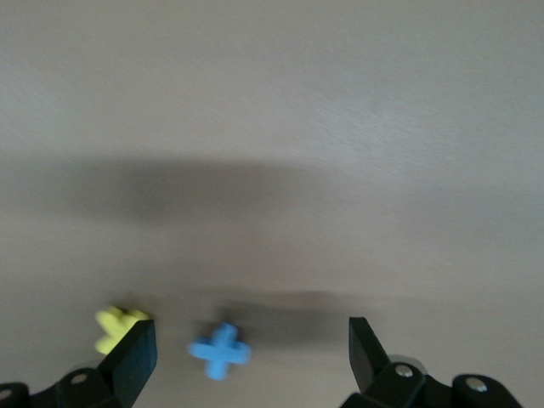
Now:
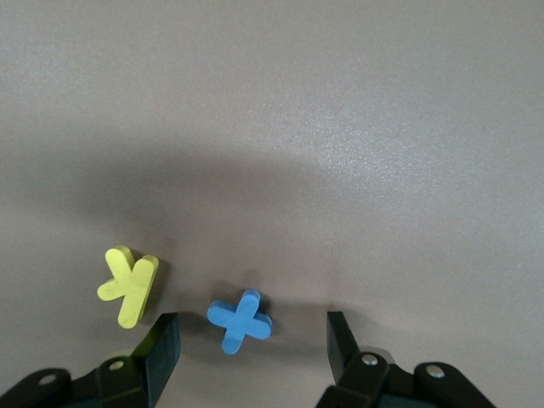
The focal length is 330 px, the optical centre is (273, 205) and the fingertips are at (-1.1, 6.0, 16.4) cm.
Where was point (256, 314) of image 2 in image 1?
[236, 344]
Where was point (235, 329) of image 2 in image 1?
[216, 359]
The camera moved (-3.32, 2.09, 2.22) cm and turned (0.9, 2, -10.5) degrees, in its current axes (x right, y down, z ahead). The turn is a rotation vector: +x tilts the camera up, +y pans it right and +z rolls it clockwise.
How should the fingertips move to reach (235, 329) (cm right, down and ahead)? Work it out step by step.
In image 1: (216, 359)
Lens distortion: small
Without the rotation = (216, 359) rotated by (-0.9, -2, 10.5) degrees = (176, 352)
Parallax in x = 176 - 235 = -59 px
Pixels from centre = 176 - 273 = -97 px
Depth = (focal length * move right - pixels from centre * move ahead) / parallax = (330 * (-3.32) - (-97) * 2.22) / (-59) = (-1095.6 - (-215.34)) / (-59) = -880.26 / (-59) = 14.9 cm
Right of the camera = (x - centre x) * depth / focal length = (235 - 273) * 14.9 / 330 = -1.7 cm
Down from the camera = (y - centre y) * depth / focal length = (329 - 205) * 14.9 / 330 = 5.6 cm
From the fingertips = (right, down, depth) - fingertips = (-1.7, 5.6, 14.9) - (-1.1, 6.0, 16.4) = (-0.6, -0.4, -1.5) cm
Between the fingers? yes
